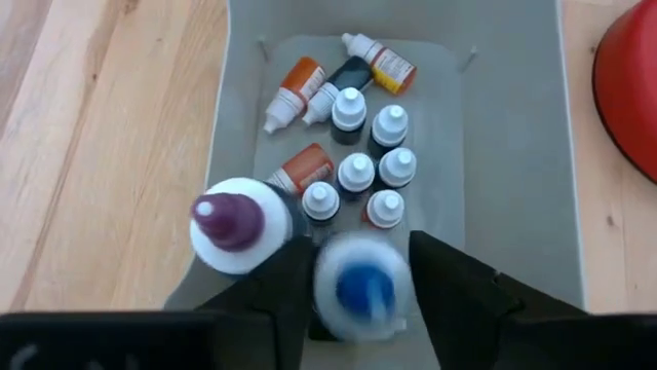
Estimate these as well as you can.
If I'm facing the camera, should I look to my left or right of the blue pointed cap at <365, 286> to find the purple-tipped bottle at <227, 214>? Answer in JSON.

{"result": "right"}

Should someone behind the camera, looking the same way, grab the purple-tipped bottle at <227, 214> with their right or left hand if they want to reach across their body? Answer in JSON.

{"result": "right"}

